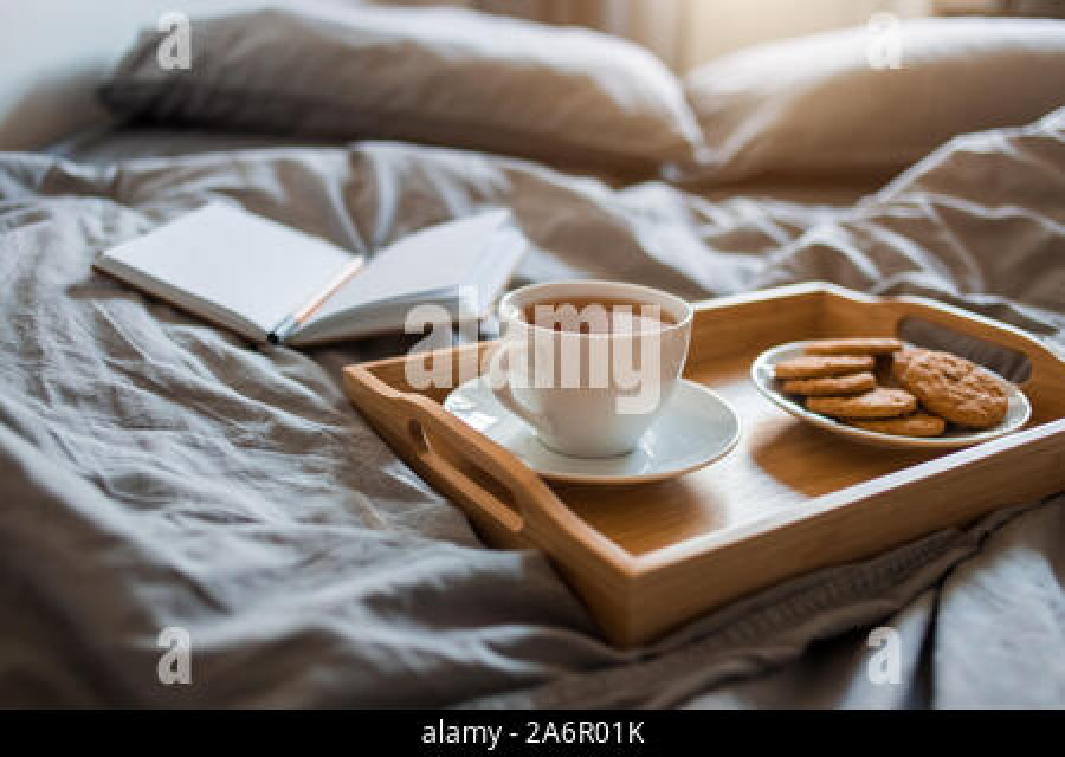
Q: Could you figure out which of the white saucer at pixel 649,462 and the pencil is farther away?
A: the pencil
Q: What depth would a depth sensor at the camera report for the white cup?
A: approx. 66.4 cm
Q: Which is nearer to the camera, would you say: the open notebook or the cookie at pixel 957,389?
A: the cookie
